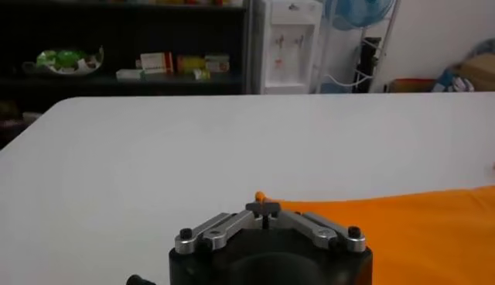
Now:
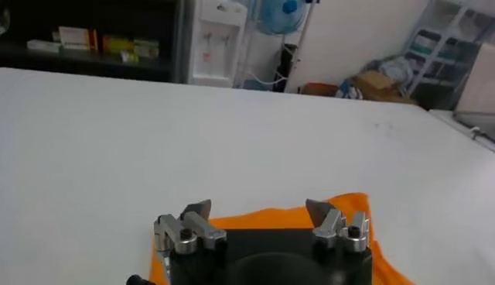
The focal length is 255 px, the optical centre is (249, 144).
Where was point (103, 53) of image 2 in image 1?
[178, 73]
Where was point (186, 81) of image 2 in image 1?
[258, 92]
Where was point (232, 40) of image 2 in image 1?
[306, 41]
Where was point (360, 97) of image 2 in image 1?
[471, 89]
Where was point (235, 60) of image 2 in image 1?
[310, 63]
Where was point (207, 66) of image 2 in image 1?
[280, 74]
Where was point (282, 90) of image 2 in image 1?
[365, 90]
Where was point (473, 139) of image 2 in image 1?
out of view
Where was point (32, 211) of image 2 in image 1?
out of view
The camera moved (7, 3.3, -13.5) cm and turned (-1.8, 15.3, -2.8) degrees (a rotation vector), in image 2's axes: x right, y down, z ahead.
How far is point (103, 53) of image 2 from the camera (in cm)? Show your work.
In image 1: (178, 73)
Lens distortion: small
With the camera's turn undone = (178, 73) rotated by (1.8, -15.3, 2.8) degrees = (100, 49)
Shift in y = 49 - 53 = -4 px, too small to triangulate
Depth ≈ 149.1 cm
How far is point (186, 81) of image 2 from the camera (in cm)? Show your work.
In image 1: (258, 92)
Lens distortion: small
With the camera's turn undone = (258, 92) rotated by (1.8, -15.3, 2.8) degrees = (192, 81)
Shift in x = 192 - 186 = 6 px, too small to triangulate
Depth ≈ 154.0 cm
